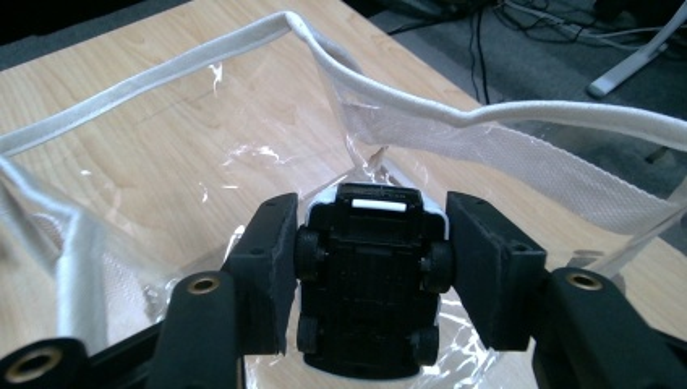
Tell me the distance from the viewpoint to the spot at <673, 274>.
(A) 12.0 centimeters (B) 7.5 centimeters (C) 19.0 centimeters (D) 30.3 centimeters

D

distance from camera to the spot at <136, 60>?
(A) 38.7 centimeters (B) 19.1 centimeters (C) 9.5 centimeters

A

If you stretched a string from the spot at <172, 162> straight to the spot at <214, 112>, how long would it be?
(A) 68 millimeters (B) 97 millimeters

A

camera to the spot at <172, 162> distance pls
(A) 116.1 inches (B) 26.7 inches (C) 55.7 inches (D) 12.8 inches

D

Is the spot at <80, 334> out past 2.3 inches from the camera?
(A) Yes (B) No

A

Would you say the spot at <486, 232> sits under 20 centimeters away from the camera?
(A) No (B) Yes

B

